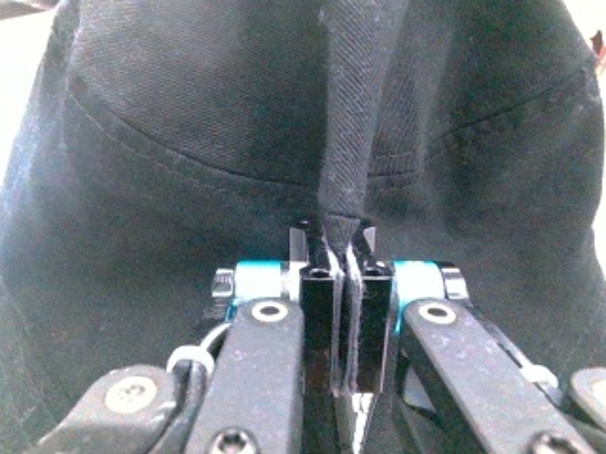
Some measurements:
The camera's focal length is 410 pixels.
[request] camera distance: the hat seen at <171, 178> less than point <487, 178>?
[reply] Yes
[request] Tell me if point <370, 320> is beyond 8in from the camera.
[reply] No
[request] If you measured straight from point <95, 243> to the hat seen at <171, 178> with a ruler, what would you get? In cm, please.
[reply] 4.2cm
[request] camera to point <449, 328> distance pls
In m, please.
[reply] 0.071m
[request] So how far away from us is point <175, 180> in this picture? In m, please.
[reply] 0.114m
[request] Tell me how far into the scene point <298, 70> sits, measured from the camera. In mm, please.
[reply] 105mm
